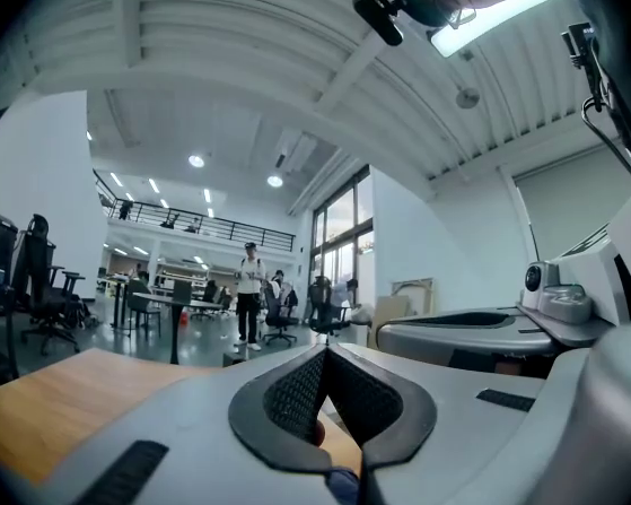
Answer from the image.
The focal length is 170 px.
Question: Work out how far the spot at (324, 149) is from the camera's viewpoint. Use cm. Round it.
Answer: 474

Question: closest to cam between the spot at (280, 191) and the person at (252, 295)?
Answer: person at (252, 295)

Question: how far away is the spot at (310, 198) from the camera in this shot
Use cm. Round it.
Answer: 623

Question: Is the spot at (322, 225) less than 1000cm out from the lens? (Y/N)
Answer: Y

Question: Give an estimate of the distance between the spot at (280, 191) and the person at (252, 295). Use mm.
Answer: 5331

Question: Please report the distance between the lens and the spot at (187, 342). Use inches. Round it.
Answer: 79

